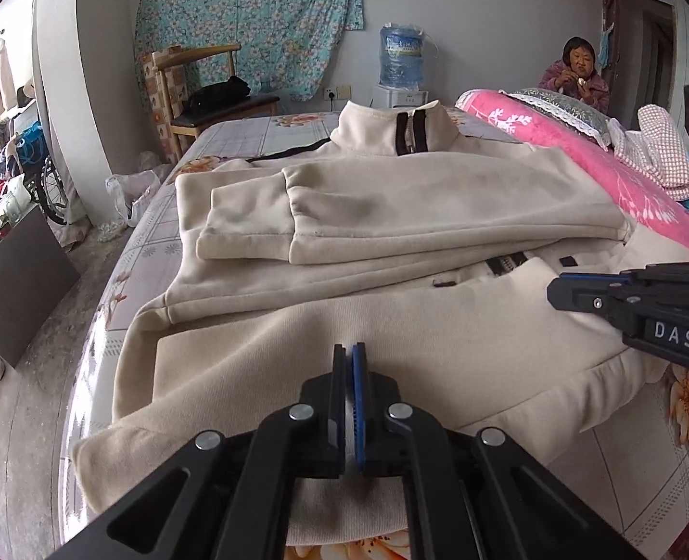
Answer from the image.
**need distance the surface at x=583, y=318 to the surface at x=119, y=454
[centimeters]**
25.3 cm

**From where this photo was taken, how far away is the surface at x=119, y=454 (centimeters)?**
8.1 cm

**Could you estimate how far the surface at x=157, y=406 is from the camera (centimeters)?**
10.4 cm

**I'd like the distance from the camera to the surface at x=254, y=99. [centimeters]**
103.6 cm

